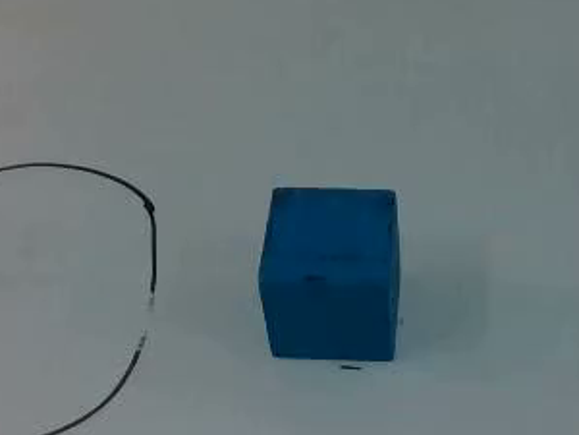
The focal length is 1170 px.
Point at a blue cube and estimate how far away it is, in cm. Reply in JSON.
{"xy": [330, 265], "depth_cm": 42.8}
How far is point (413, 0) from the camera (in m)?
0.612
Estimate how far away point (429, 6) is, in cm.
60.7
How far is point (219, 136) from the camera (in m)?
0.554
